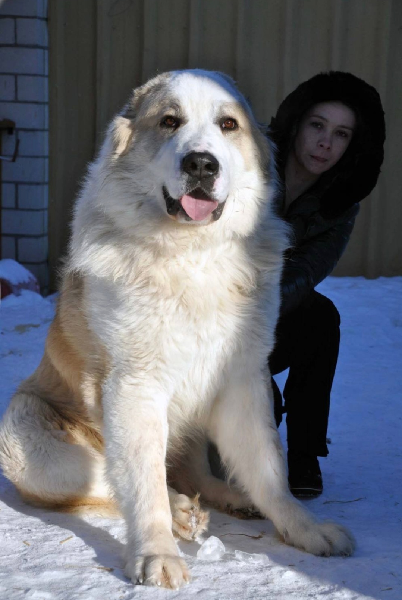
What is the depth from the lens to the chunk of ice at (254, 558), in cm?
227.0
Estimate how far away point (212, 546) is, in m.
2.31
